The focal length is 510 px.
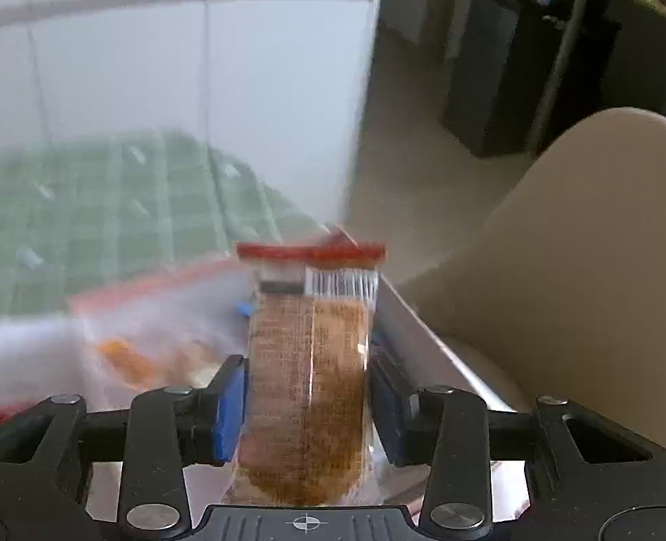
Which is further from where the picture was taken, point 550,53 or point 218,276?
point 550,53

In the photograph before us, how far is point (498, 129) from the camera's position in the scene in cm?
204.1

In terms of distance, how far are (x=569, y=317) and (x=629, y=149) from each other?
232mm

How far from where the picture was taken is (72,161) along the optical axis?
0.490 m

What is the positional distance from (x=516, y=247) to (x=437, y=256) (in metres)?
0.949

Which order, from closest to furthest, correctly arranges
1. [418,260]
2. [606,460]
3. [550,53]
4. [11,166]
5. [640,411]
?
[606,460] < [11,166] < [640,411] < [418,260] < [550,53]

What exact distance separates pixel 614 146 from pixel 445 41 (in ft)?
8.384

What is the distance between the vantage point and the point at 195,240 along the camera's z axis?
1.410 feet

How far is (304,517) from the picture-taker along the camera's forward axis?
6.3cm

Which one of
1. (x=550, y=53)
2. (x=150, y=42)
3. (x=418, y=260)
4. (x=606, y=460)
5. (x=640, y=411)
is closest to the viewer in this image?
(x=606, y=460)

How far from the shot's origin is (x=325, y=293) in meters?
0.150

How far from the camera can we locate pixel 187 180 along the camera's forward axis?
49.0cm

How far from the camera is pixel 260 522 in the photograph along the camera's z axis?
62mm

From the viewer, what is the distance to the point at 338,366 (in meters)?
0.138

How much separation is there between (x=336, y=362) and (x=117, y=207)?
1.227 ft

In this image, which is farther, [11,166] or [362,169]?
[362,169]

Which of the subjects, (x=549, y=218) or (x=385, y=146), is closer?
(x=549, y=218)

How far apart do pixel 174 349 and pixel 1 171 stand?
0.334 metres

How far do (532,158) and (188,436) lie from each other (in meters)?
2.314

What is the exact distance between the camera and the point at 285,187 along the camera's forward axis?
4.929 ft

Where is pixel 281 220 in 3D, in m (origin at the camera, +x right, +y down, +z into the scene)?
(-0.046, -0.045, 0.464)

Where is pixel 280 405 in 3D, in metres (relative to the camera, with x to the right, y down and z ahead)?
(-0.014, 0.036, 0.133)

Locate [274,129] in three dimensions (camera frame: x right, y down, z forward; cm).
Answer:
(-15.4, -37.8, 134.3)
